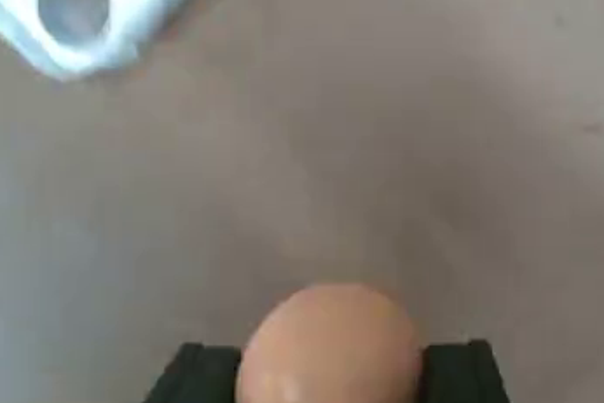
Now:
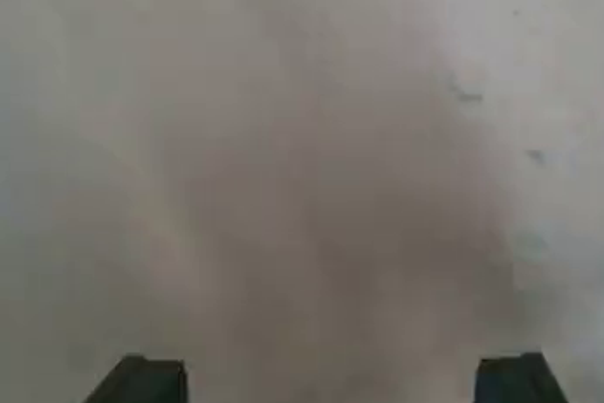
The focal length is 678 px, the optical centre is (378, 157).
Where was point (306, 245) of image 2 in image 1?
[496, 274]
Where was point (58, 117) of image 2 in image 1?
[286, 228]
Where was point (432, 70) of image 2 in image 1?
[557, 116]
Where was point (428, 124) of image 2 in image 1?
[566, 158]
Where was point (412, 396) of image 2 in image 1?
out of view
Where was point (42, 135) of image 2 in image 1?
[278, 244]
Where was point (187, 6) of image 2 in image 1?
[358, 121]
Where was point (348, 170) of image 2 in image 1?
[513, 209]
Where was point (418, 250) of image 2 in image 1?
[585, 255]
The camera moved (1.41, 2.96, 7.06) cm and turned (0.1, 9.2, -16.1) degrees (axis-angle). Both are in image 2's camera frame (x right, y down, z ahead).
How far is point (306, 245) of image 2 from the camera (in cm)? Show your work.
Match in image 1: (496, 274)
Lens distortion: small
With the camera's turn undone = (496, 274) rotated by (-0.1, -9.2, 16.1) degrees = (351, 287)
Parallax in x = 351 - 306 = 45 px
Pixels from centre = 351 - 378 = -27 px
Depth = (focal length * move right - pixels from centre * move ahead) / parallax = (678 * 1.41 - (-27) * 7.06) / 45 = (955.98 - (-190.62)) / 45 = 1146.6 / 45 = 25.5 cm
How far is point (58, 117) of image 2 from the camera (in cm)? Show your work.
Match in image 1: (286, 228)
Lens distortion: small
With the camera's turn undone = (286, 228) rotated by (-0.1, -9.2, 16.1) degrees = (156, 187)
Parallax in x = 156 - 58 = 98 px
Pixels from centre = 156 - 378 = -222 px
Depth = (focal length * move right - pixels from centre * move ahead) / parallax = (678 * 1.41 - (-222) * 7.06) / 98 = (955.98 - (-1567.32)) / 98 = 2523.3 / 98 = 25.7 cm
